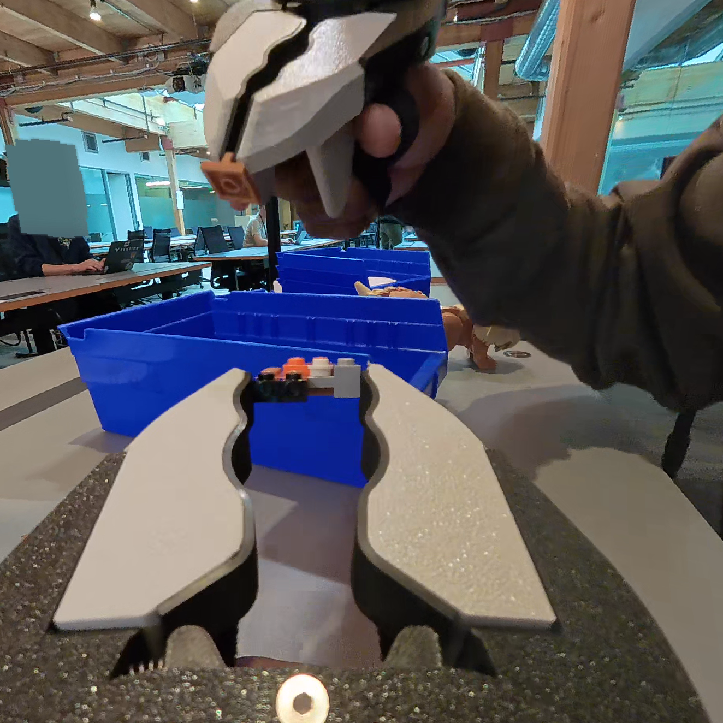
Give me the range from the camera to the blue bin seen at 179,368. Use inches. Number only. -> 12.7
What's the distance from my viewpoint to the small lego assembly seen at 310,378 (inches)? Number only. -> 5.1
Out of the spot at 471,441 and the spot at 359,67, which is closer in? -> spot at 471,441
